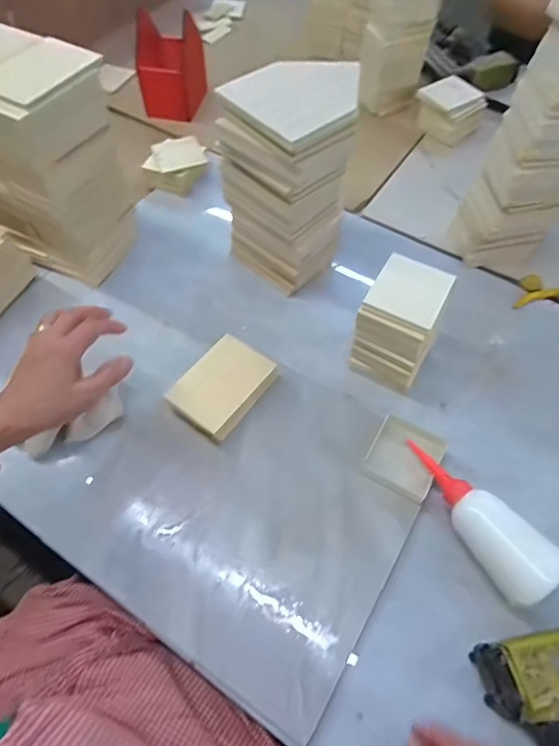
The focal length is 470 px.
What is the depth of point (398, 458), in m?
0.487
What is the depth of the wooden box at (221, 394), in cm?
53.7
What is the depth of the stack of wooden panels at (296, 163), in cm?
58.1
